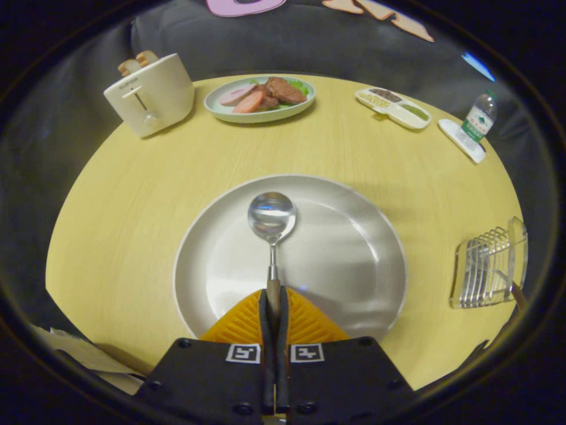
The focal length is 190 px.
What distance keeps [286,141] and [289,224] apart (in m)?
0.157

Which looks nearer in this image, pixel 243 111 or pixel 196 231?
pixel 196 231

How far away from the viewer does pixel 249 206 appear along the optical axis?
20.0cm

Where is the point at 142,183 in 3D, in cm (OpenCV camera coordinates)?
(-23.3, -5.9, 25.9)

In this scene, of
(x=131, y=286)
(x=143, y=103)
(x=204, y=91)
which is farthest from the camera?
(x=204, y=91)

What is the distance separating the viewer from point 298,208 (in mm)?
210

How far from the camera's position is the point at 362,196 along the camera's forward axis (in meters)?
0.190

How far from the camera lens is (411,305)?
0.158 m

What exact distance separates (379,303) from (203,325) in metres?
0.174

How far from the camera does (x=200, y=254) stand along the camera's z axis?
178 mm

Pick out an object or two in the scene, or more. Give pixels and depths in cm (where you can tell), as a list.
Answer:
- bottle (480,115)
- big white plate (354,248): 18.8 cm
- spoon (272,219): 18.8 cm
- divided tray (393,107): 30.4 cm
- toaster (150,94)
- bench (131,195): 25.1 cm

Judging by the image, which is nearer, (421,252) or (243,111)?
(421,252)

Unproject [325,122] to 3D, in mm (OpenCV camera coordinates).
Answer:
(74, -176, 292)

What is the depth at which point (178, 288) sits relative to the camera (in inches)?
6.01

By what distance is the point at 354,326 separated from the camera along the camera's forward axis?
0.481 ft

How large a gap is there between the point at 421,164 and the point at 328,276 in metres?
0.251

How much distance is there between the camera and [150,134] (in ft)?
1.060

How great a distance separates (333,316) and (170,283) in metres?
0.185
